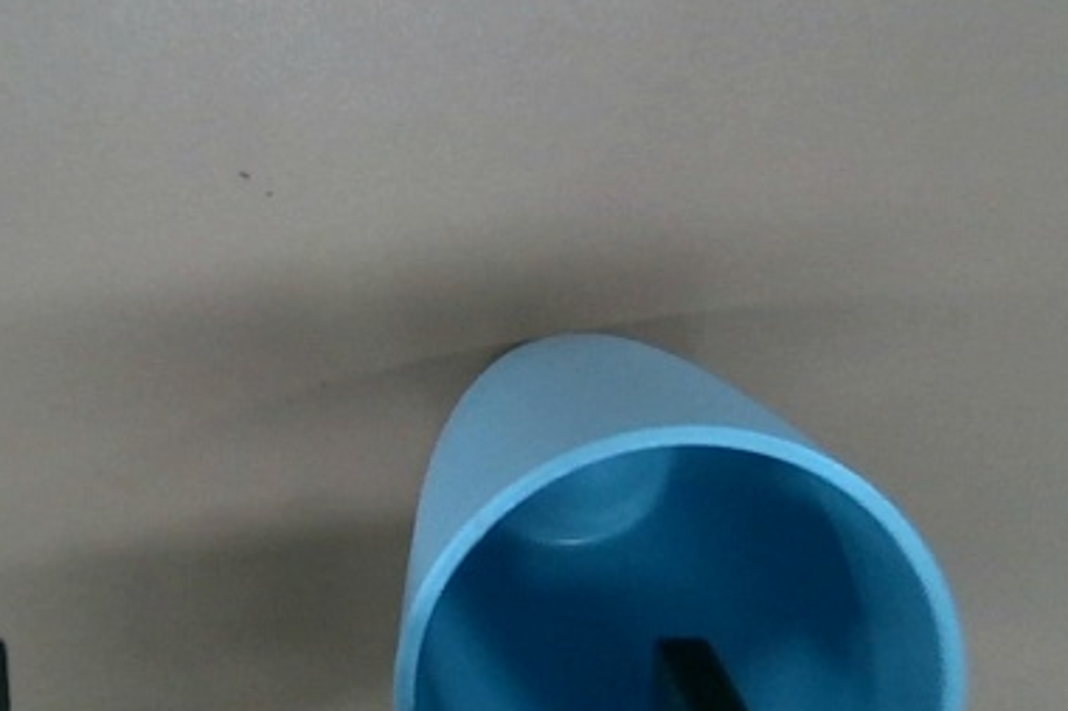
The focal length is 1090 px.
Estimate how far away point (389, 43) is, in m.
0.228
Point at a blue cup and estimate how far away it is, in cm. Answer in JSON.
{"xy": [614, 504], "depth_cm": 23.7}
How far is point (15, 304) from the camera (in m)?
0.239
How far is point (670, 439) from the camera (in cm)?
14.7
